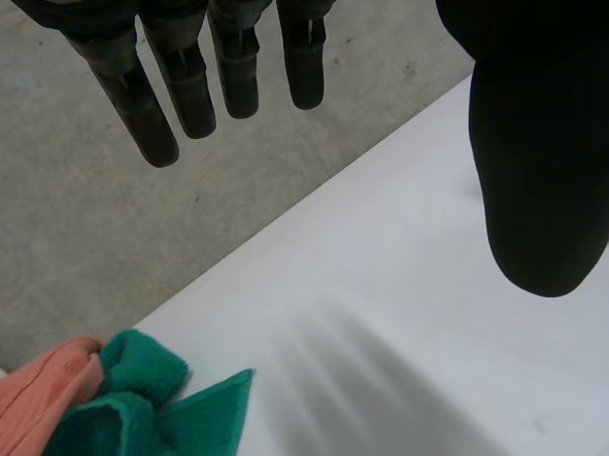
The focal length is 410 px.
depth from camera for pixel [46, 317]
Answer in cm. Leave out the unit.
58.2
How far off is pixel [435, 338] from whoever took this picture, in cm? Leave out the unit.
26.2
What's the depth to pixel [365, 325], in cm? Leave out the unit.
30.9
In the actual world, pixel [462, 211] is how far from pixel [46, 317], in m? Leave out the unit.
0.576
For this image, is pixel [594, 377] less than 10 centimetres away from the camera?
no
